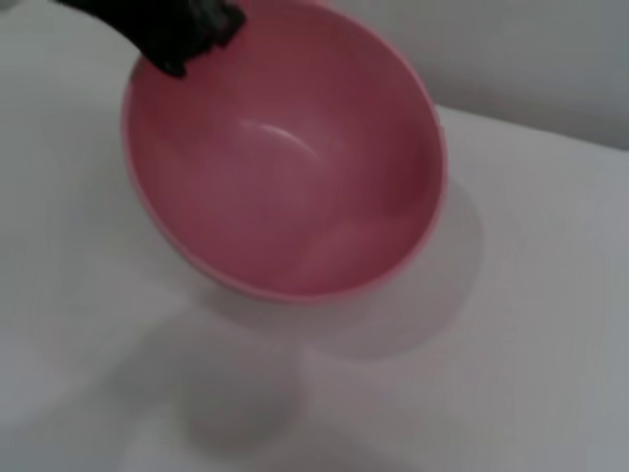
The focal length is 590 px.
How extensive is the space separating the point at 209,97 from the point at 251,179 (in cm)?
5.4

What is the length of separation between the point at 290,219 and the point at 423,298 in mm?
94

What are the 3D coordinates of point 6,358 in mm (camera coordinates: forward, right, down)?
(358, -187, 72)

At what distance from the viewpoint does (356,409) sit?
1.050 feet

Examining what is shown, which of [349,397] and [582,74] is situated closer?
[349,397]

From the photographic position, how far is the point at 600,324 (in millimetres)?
341

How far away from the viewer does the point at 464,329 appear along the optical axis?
345 millimetres

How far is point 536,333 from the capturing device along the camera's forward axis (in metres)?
0.34

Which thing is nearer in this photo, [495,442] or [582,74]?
[495,442]

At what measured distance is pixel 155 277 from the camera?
38.7 cm

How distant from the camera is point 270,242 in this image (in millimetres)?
358

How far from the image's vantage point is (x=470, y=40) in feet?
1.44

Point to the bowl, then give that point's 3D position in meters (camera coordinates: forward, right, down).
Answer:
(285, 158), at (0.384, -0.023, -0.051)

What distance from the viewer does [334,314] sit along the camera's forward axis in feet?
1.18

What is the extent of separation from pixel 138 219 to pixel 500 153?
26.4cm

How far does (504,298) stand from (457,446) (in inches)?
3.75

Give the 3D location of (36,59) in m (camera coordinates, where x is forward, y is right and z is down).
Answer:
(0.572, -0.271, -0.169)
